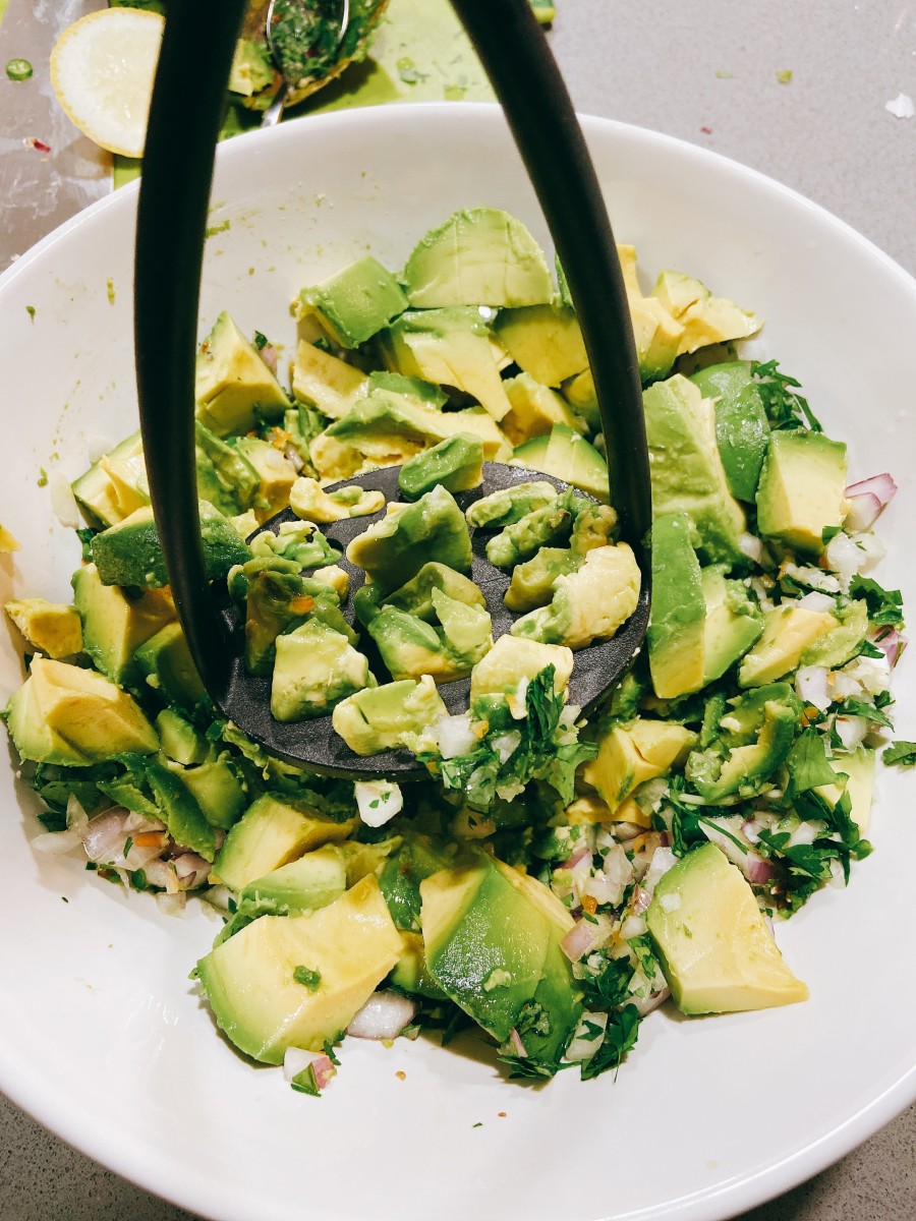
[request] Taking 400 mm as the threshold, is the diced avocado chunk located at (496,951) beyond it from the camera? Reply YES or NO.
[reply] NO
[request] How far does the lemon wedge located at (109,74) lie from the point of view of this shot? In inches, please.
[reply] The depth is 16.1 in.
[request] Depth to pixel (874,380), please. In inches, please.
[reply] 12.7 in, roughly.
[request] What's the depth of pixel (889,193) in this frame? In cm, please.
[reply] Roughly 42.4 cm.
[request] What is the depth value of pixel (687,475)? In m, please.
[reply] The camera is 0.313 m from pixel (687,475).
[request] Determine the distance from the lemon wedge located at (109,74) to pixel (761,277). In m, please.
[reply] approx 0.220 m
